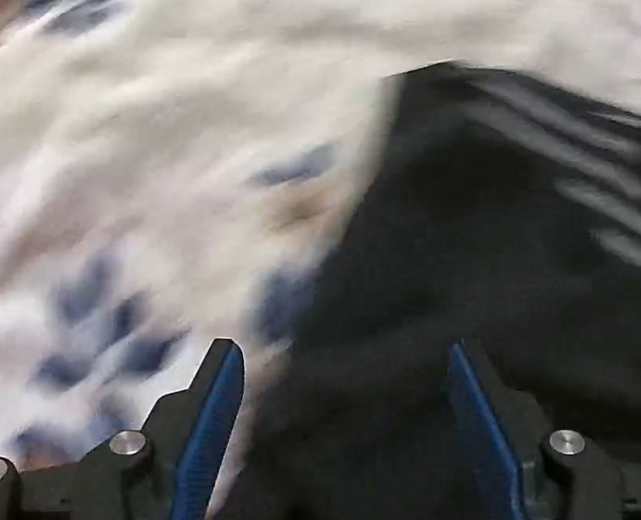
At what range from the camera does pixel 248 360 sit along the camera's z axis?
7.81 inches

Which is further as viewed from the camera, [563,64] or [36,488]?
[563,64]

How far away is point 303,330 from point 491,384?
11.5 cm

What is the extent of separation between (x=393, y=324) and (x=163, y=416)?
0.128 metres

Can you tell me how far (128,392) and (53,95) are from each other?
15.7cm

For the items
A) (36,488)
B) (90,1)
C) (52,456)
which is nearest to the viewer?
(36,488)

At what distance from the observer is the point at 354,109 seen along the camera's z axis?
23.5 centimetres

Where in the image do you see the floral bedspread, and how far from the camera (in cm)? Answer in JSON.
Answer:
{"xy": [100, 39], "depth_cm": 22.9}

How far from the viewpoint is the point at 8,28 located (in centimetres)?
22.6

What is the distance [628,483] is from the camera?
0.066m

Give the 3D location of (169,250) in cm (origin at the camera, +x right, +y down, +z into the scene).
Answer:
(-6.6, -0.4, 20.6)

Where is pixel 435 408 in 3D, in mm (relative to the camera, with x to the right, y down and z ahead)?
(46, 61, 188)

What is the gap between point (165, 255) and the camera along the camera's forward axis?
20.6 cm

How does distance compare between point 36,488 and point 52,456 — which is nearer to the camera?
point 36,488

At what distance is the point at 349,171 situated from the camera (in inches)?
8.86

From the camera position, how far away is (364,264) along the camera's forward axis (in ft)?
0.692

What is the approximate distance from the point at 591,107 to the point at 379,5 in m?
0.142

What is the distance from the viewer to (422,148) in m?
0.226
